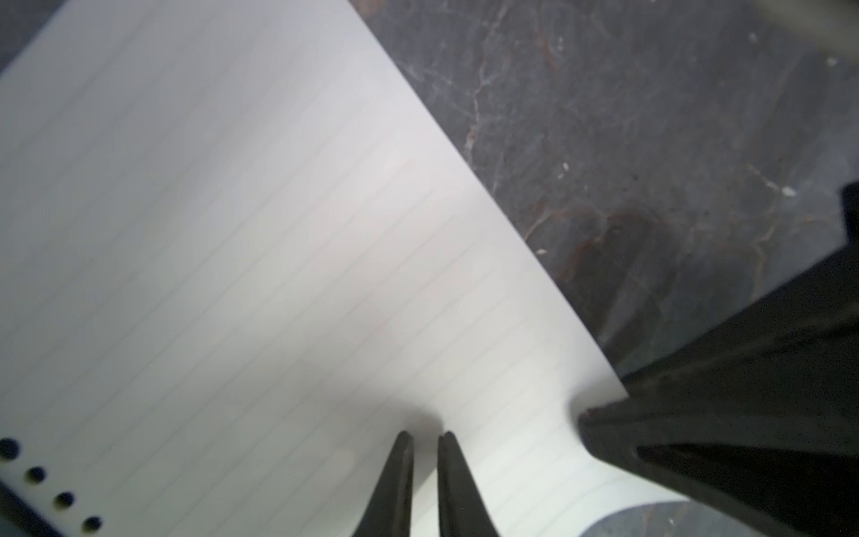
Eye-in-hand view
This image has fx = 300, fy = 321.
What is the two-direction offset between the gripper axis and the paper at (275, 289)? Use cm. 4.5 left, then 4.3 up
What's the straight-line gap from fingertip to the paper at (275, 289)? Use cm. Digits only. 6.4
